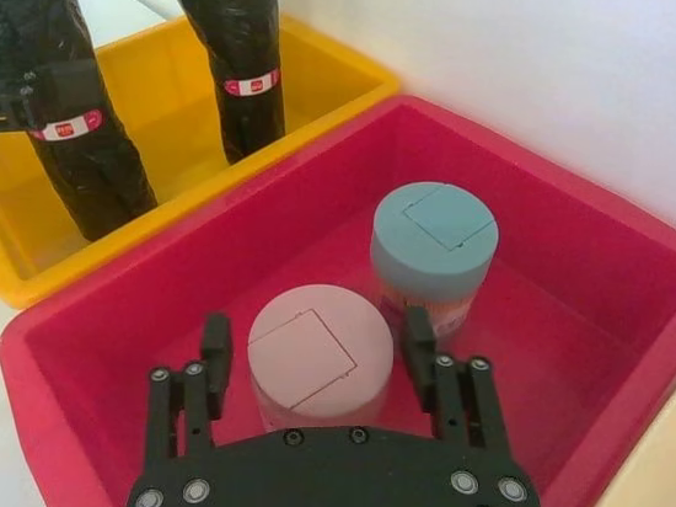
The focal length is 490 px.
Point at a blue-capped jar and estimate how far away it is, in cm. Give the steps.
Position in the image: (432, 238)
Edge pixels: (374, 234), (484, 276)
Size in pixels = √((484 − 374)² + (276 − 234)²) = 118 px
Actual size ≈ 4.5 cm
Distance from the camera = focal length × actual size / size in pixels = 490 × 4.5 / 118 = 18.7 cm
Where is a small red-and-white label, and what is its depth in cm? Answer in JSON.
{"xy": [68, 124], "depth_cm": 23.5}
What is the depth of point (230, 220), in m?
0.233
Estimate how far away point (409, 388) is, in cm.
22.7
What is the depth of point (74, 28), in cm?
21.5
